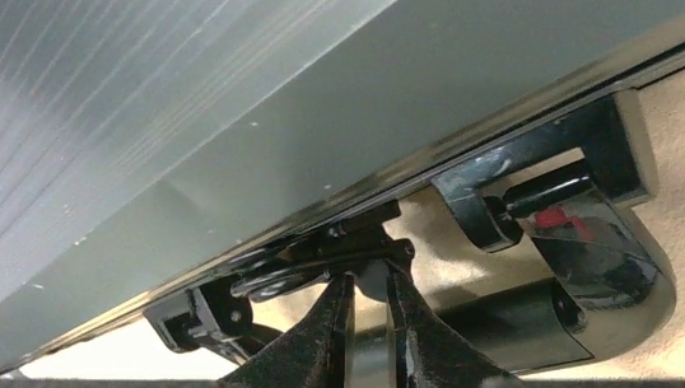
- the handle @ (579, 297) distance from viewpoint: 113 mm.
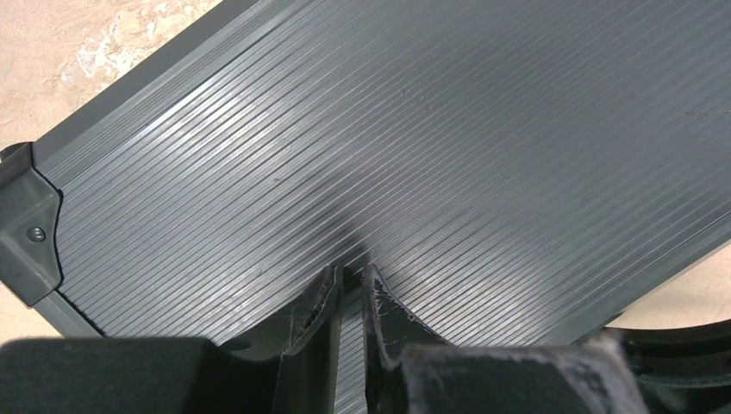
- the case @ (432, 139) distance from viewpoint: 143 mm.
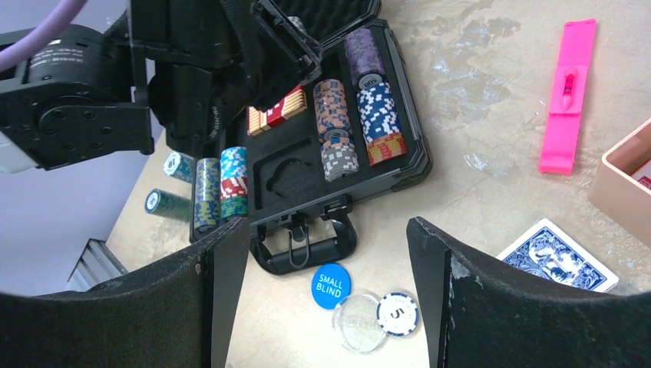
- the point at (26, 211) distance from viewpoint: 603 mm.
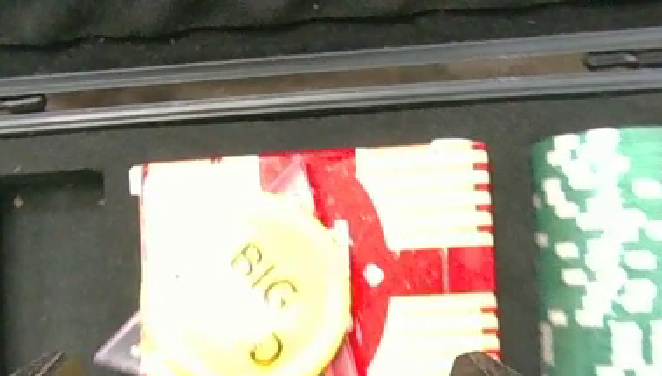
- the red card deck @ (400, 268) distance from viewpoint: 192 mm.
